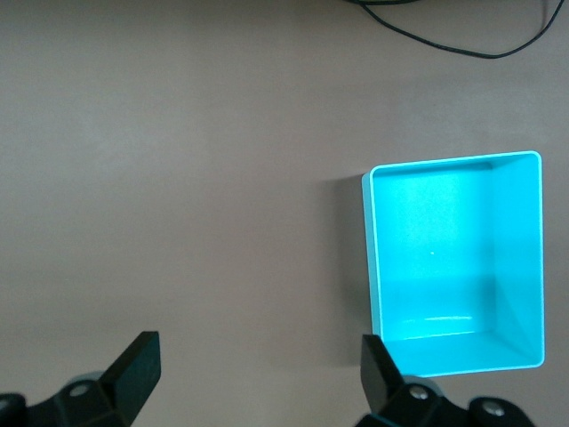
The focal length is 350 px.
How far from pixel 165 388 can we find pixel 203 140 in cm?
44.8

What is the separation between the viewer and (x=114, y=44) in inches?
21.88

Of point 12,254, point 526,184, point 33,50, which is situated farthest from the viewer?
point 12,254

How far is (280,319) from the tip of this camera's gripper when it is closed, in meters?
0.46

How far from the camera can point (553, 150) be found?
571 millimetres

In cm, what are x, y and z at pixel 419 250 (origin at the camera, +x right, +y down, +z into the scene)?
(22.8, 6.1, 59.1)

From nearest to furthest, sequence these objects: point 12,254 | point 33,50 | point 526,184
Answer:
point 526,184, point 33,50, point 12,254

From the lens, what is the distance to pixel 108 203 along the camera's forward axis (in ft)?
1.92

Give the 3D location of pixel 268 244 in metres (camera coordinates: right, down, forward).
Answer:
(-0.032, 0.050, 0.591)

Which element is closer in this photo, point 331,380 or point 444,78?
point 444,78

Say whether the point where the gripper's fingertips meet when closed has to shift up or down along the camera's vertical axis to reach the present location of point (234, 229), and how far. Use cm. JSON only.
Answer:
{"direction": "up", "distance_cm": 3.6}

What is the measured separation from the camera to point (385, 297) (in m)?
0.60

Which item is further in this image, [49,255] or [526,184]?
[49,255]

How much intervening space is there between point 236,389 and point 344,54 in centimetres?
60.8

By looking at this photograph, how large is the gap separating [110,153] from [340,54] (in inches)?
16.31

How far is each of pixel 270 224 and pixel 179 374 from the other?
32.0cm

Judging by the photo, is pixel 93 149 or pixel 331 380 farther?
pixel 331 380

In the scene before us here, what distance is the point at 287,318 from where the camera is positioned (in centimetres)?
60.6

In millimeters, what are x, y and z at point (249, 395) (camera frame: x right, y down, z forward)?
(-68, 328, 622)

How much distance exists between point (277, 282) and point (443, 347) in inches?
11.75

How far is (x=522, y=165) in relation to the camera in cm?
50.7

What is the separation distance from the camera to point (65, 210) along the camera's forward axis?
586mm

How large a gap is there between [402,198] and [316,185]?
146 millimetres

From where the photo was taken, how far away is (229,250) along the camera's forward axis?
1.944 ft

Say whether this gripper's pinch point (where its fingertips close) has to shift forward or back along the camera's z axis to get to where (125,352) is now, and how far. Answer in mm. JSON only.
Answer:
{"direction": "back", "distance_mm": 35}

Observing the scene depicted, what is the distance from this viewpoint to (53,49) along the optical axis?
55.7 centimetres

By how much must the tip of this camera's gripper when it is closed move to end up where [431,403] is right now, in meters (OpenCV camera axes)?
(0.053, -0.005, -0.064)
